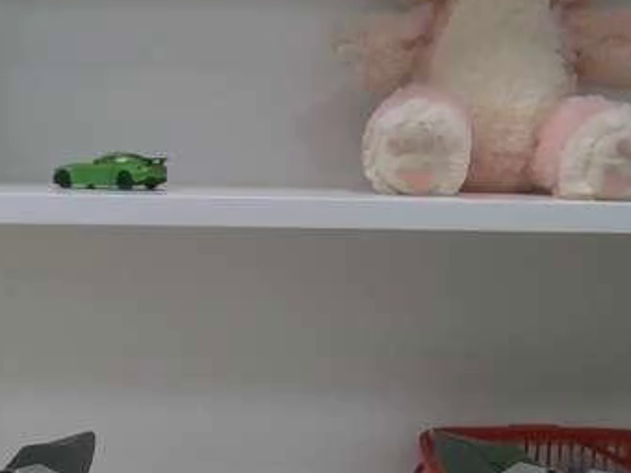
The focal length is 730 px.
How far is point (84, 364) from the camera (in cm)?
69.8
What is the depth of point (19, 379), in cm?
70.1
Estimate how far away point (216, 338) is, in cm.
69.2
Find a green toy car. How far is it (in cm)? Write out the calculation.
Pixel: (125, 171)
Edge pixels: (56, 171), (166, 171)
Apparent size = 166 - 56 = 110 px
Actual size ≈ 7.7 cm
Depth = focal length * actual size / apparent size = 730 * 7.7 / 110 = 51.1 cm
